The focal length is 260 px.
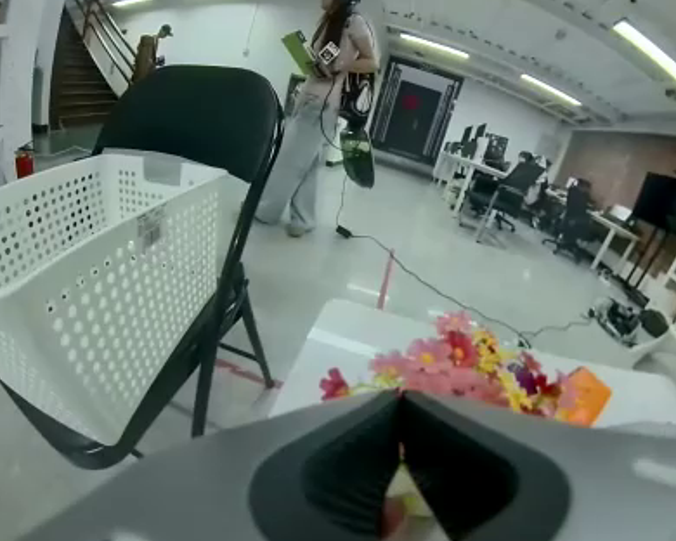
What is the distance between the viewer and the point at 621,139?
8.676ft

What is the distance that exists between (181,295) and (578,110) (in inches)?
252.48

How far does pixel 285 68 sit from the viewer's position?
3452 mm

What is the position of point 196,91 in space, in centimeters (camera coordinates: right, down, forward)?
(-27.4, -32.1, 41.4)

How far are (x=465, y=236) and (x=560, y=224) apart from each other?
1.898 meters

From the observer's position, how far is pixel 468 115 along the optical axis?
4345 mm

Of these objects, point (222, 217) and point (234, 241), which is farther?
point (222, 217)

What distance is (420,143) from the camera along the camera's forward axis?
16.690ft

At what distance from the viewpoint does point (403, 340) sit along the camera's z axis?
1.364 ft

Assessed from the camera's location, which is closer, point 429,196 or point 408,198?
point 408,198

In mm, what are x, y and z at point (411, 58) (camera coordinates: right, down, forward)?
(1326, -4446, 4359)

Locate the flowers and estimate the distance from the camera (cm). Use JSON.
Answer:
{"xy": [467, 356], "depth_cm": 16.6}

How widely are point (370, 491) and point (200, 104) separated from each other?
565mm

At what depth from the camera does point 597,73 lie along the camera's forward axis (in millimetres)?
2079

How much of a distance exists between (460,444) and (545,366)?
503 mm

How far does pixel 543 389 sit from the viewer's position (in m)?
0.142

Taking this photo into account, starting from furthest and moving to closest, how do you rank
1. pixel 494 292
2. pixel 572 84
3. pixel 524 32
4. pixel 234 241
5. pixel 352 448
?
pixel 572 84
pixel 524 32
pixel 494 292
pixel 234 241
pixel 352 448

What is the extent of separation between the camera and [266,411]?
0.702 m
